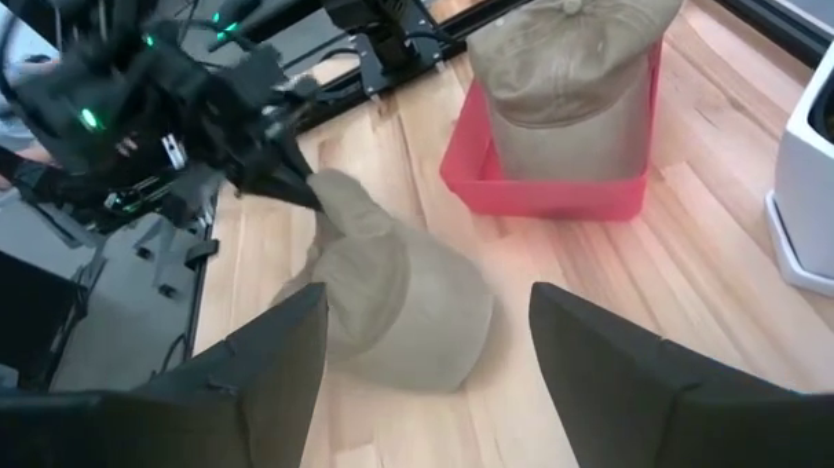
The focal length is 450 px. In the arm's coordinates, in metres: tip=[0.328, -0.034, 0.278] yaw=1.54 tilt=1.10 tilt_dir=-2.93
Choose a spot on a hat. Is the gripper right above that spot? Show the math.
Hat: pixel (410, 298)
Spot straight below the gripper: below the image
Gap right in the image ≈ -0.092 m
Gap up in the image ≈ 0.131 m
Image right, in the arm's axes = (cos(yaw), sin(yaw)) = (cos(1.54), sin(1.54)) = (0.031, 1.000)
Image up, in the arm's axes = (-sin(yaw), cos(yaw)) = (-1.000, 0.031)
Move = gap right × image right + gap up × image up = -0.092 × (0.031, 1.000) + 0.131 × (-1.000, 0.031) = (-0.134, -0.088) m
Goal = tip + move = (0.328, -0.034) + (-0.134, -0.088) = (0.194, -0.122) m
Distance to move = √((-0.134)² + (-0.088)²) = 0.160 m
Lined up (within 0.02 m)? 0.160 ≥ 0.02, so no
